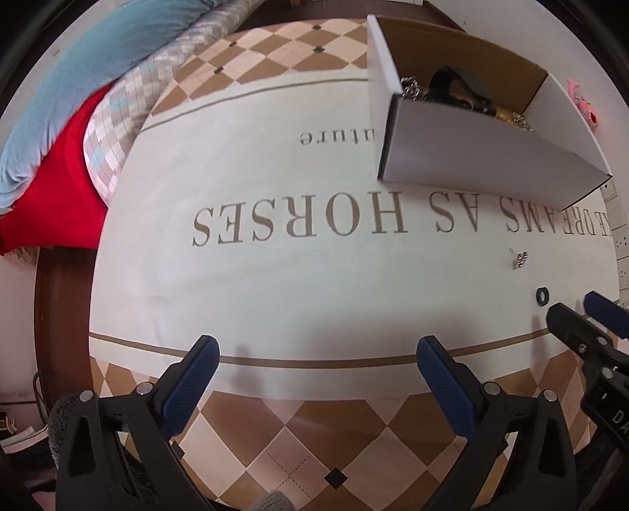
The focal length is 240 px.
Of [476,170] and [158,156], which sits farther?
[158,156]

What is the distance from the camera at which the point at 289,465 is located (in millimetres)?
115

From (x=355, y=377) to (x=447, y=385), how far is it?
0.059 m

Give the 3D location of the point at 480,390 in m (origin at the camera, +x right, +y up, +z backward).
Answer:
(0.058, -0.043, -0.062)

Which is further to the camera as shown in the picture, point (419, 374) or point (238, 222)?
point (238, 222)

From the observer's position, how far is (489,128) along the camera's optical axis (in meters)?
0.077

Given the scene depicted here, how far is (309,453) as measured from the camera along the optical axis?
0.116 m

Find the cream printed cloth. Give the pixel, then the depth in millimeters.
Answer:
[315, 275], 138 millimeters

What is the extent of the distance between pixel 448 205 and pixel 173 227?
0.195 m

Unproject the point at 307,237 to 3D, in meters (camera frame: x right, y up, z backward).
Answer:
(-0.005, 0.018, -0.143)

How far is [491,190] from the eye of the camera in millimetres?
129

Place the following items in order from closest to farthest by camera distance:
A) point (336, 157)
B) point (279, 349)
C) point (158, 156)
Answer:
point (279, 349) → point (336, 157) → point (158, 156)

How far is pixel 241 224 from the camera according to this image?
0.150 metres

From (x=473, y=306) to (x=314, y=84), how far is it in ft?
0.715

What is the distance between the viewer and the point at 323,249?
0.140 m

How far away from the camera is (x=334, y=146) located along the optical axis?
0.155 m

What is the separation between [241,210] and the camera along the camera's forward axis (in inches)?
6.00

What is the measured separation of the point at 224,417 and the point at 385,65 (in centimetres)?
21.8
